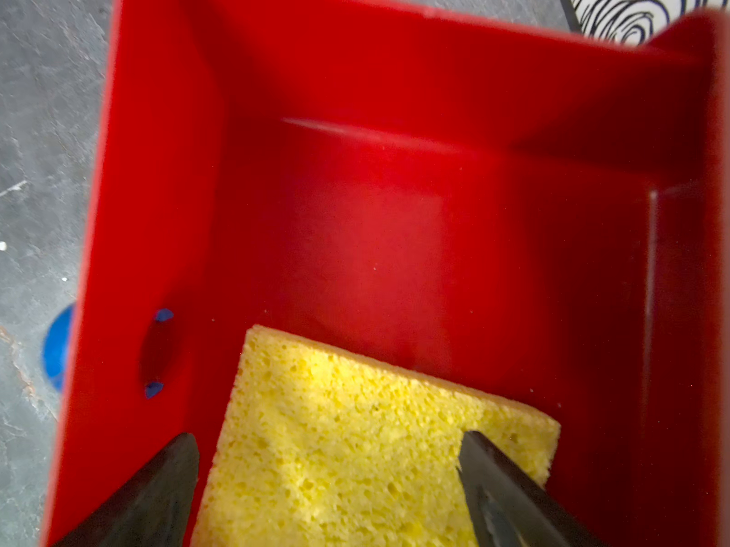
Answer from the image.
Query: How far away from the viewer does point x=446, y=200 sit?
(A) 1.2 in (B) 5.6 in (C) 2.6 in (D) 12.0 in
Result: B
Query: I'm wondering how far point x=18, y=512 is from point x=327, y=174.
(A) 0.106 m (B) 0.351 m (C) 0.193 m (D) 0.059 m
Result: B
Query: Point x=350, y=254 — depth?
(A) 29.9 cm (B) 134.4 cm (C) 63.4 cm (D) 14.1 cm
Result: D
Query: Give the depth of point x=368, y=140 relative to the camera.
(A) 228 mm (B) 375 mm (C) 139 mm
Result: C
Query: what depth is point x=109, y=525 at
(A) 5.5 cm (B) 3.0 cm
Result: A
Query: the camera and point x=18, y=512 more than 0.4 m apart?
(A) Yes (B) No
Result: B
